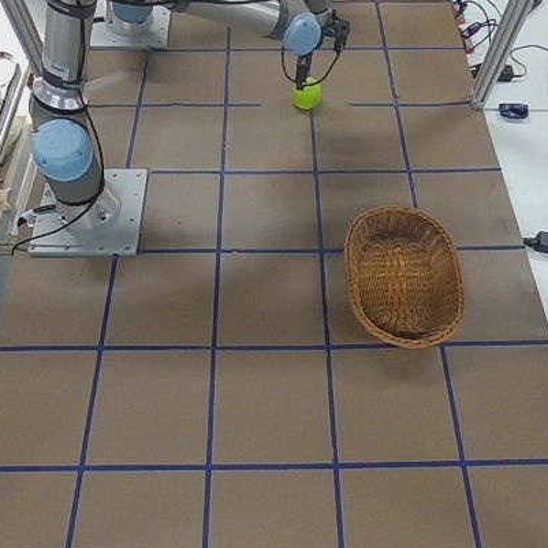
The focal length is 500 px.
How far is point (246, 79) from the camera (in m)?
1.473
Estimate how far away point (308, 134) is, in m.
1.364
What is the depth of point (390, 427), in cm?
97.9
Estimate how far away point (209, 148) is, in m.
1.342
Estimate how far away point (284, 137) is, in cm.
135.9
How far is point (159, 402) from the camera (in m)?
1.007
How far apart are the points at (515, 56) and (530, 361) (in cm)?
109.7
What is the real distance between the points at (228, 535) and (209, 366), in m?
0.313
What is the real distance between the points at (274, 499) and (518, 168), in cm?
109.3
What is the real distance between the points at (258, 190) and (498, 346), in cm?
65.6
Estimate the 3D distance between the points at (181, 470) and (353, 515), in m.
0.324
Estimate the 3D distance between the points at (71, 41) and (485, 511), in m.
1.163
